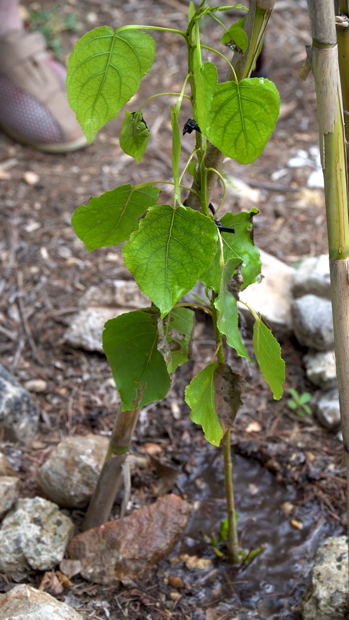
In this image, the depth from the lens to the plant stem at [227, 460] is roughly 0.805 m.
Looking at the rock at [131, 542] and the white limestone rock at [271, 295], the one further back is the white limestone rock.
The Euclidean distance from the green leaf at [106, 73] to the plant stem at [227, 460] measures 0.371 m.
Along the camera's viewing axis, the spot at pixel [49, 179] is 1.456 m out.
